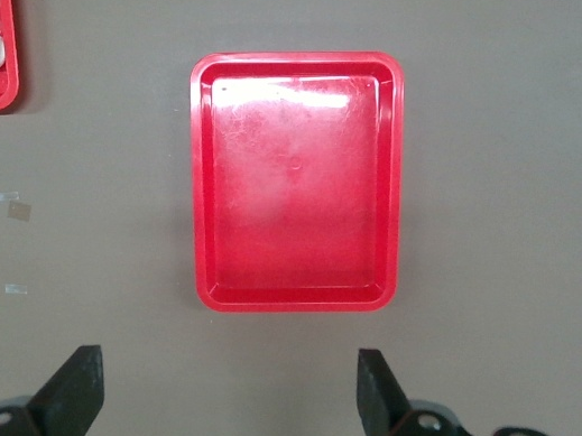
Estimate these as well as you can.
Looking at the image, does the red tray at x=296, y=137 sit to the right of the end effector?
yes

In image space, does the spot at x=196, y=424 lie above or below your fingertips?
below

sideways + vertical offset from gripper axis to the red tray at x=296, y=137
right: 59 millimetres and up: 94 millimetres

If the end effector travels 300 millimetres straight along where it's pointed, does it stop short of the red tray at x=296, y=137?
yes

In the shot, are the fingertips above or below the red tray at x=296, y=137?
below

